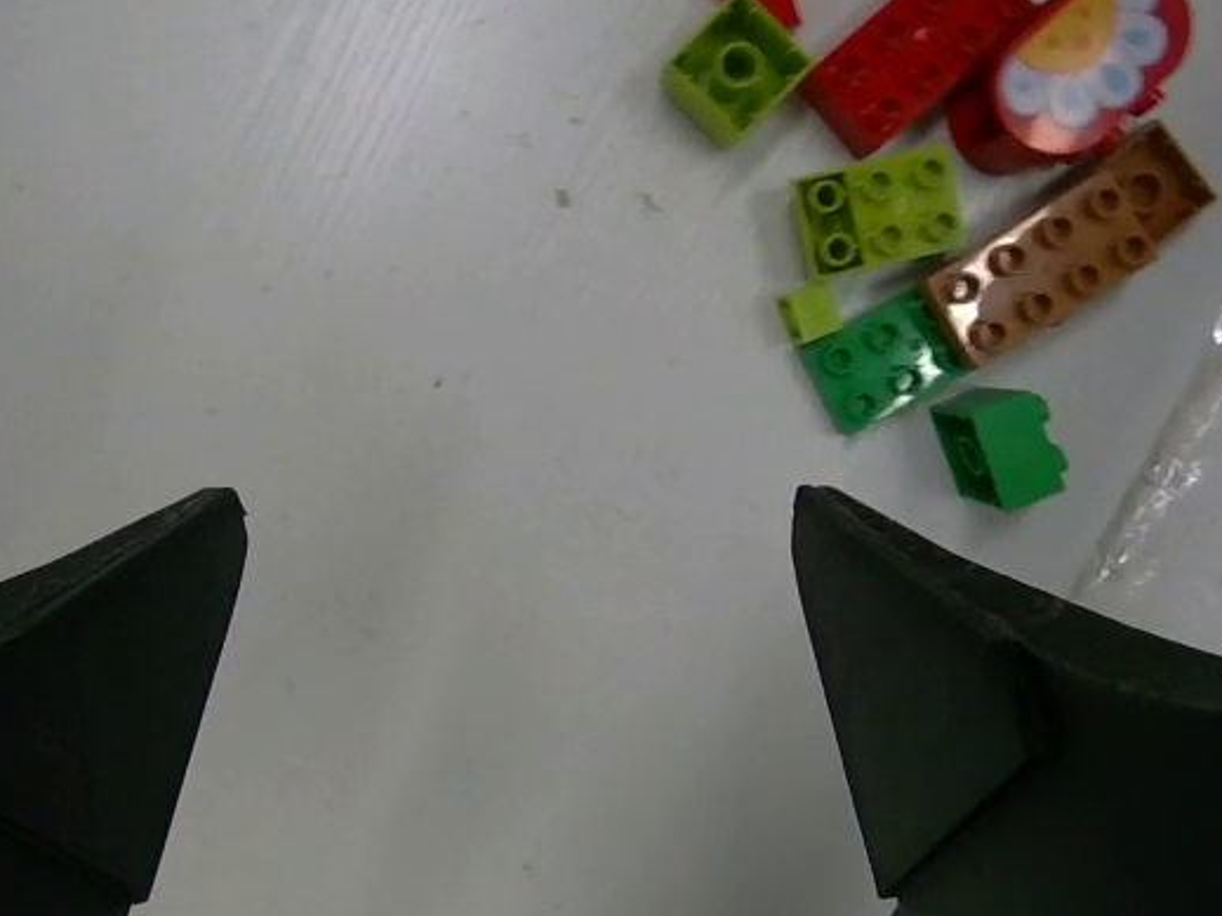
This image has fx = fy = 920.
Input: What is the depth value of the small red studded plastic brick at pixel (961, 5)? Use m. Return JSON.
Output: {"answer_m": 0.267}
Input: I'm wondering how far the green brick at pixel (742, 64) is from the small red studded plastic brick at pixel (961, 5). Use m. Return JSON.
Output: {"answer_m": 0.065}
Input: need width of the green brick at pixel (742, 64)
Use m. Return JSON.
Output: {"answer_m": 0.035}
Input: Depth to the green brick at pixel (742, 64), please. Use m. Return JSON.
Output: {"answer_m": 0.272}
